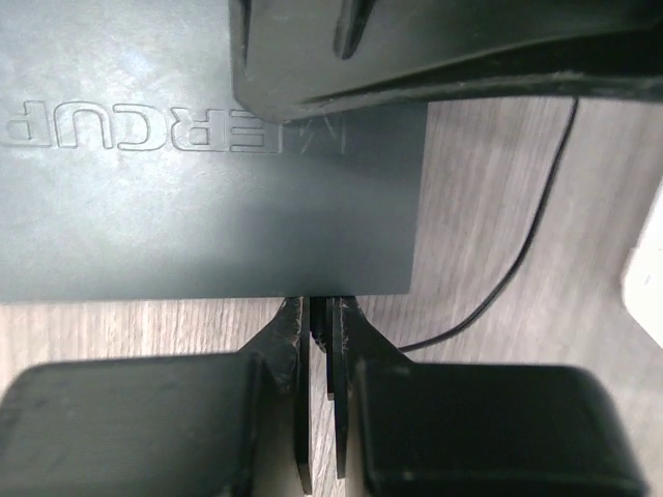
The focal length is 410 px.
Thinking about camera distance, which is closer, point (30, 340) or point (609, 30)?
point (609, 30)

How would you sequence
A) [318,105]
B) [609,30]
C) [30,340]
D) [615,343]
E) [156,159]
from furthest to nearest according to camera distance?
[615,343], [30,340], [156,159], [318,105], [609,30]

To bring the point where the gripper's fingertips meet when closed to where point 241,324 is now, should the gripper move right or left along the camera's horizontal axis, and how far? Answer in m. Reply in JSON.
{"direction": "left", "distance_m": 0.031}

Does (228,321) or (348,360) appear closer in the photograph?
(348,360)

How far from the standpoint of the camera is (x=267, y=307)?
0.489ft

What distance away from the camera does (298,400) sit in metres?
0.083

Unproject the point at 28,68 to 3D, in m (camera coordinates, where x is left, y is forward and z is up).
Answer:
(0.073, 0.096, 0.043)

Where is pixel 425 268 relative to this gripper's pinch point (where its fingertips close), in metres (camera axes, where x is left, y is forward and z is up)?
(-0.038, 0.004, 0.010)

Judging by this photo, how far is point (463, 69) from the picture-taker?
54 mm

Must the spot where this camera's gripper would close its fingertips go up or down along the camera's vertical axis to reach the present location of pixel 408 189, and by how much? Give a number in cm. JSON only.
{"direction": "up", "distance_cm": 3.5}

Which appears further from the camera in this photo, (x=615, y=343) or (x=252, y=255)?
(x=615, y=343)

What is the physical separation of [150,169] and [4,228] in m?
0.041

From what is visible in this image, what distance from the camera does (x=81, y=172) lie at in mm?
103

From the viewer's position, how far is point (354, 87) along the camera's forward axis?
0.231 ft

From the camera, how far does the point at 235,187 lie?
0.360 feet

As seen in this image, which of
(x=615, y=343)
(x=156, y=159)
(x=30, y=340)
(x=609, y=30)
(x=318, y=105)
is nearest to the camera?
(x=609, y=30)

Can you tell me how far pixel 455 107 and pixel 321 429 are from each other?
0.136 m

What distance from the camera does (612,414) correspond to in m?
0.032

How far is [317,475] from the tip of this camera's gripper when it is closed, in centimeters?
8.6

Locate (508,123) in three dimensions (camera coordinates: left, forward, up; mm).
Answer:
(-61, 141, 44)

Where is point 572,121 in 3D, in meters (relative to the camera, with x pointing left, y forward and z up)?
(-0.086, 0.144, 0.045)

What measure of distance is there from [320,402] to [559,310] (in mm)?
106

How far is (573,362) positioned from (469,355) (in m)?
0.051

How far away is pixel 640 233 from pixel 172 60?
0.592 ft

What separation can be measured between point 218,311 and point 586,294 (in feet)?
0.490

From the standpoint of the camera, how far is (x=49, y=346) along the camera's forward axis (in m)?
0.142

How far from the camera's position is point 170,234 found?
11.1cm
